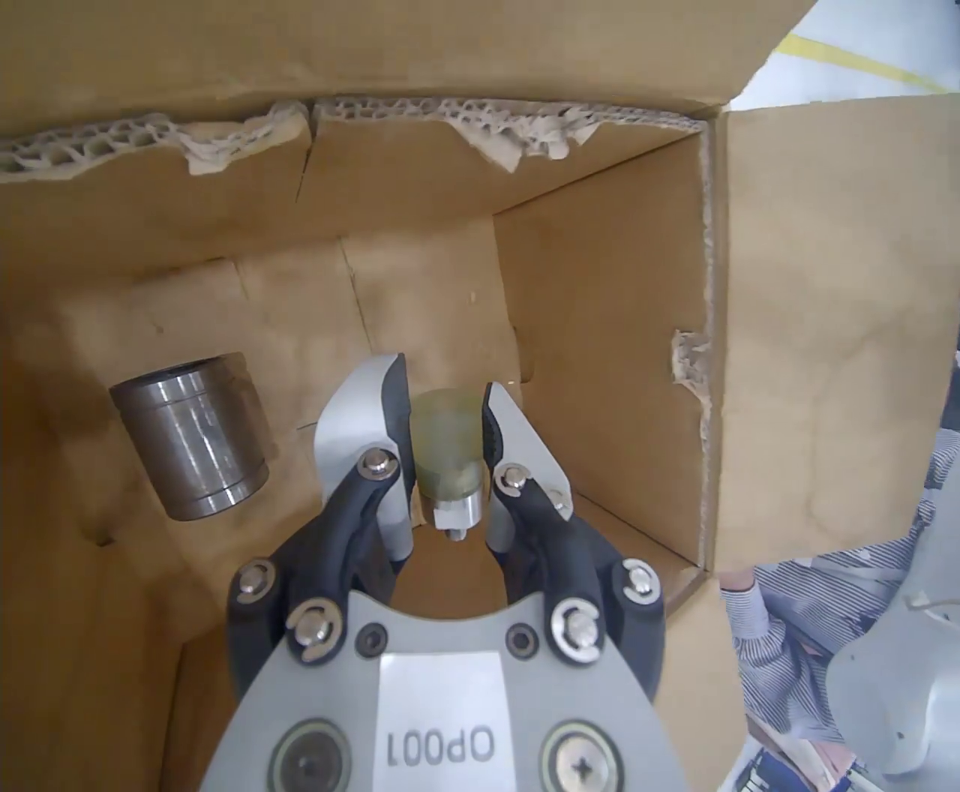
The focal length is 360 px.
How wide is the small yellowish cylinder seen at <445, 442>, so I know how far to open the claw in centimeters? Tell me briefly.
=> Around 2.1 cm across.
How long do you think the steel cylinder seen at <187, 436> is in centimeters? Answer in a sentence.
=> That's around 7.1 cm.
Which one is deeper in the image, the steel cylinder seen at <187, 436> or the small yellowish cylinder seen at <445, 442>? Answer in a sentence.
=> The steel cylinder is more distant.
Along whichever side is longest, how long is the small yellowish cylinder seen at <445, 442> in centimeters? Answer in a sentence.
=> It measures roughly 4.7 cm.
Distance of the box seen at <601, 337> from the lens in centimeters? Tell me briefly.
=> Looks like 21.1 cm.
